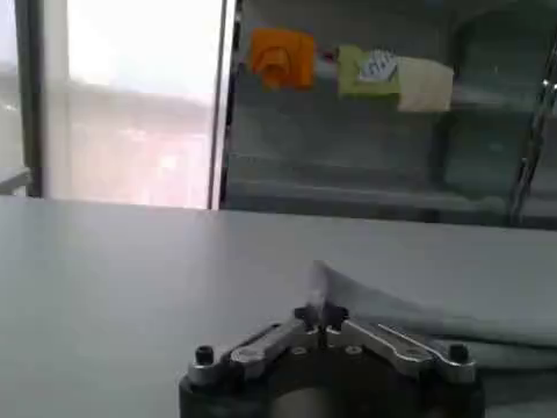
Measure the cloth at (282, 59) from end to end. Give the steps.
Real span ~ 17.7 cm
Edges: (250, 59), (313, 59)
Span in pixels = 313 - 250 = 63 px
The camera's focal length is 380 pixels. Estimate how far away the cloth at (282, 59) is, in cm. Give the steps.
Depth = focal length * real span / span in pixels = 380 * 17.7 / 63 = 106.8 cm
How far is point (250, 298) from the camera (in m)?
0.339
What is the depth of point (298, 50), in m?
1.049
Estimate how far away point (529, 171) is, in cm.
121.7
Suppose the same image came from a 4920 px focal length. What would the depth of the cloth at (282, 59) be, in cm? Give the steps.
Depth = focal length * real span / span in pixels = 4920 * 17.7 / 63 = 1382.3 cm
